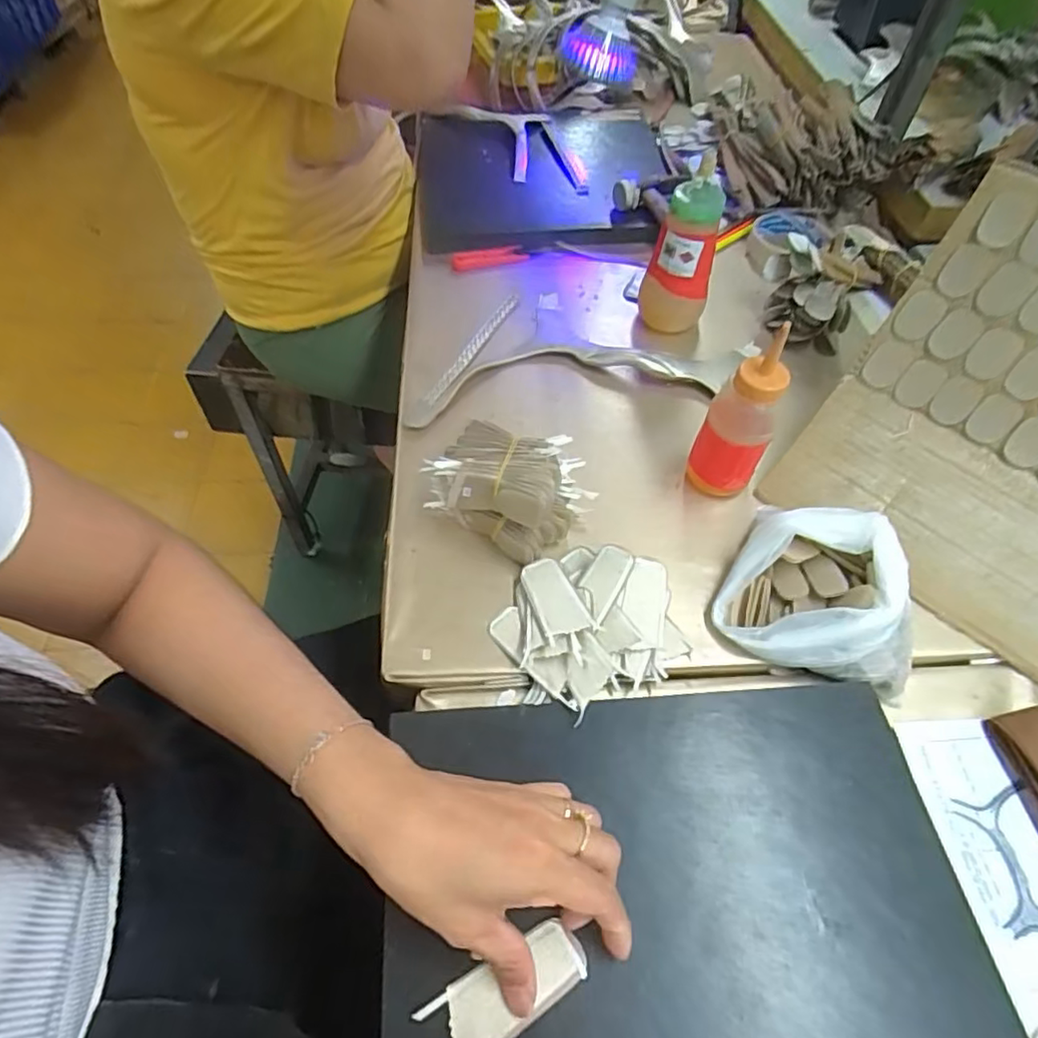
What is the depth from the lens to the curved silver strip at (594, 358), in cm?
56.7
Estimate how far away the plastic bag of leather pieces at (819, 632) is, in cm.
42.6
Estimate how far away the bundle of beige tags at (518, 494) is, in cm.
45.9
